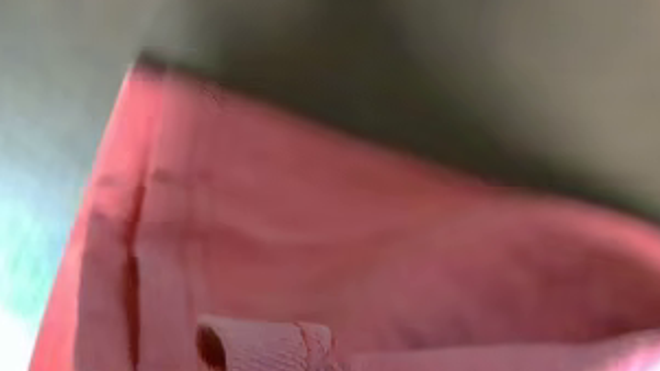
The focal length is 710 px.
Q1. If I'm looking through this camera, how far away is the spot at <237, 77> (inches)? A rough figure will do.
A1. 10 inches

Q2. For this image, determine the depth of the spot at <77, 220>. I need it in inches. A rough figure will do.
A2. 9 inches

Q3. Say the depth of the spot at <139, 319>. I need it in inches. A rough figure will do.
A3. 9 inches

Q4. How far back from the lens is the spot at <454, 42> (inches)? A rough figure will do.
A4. 10 inches

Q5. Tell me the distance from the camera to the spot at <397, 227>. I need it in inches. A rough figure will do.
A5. 10 inches

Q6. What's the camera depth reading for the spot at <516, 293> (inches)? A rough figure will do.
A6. 11 inches

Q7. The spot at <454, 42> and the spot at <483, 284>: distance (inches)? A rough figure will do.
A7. 4 inches

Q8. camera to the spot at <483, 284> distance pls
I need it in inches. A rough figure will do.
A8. 11 inches

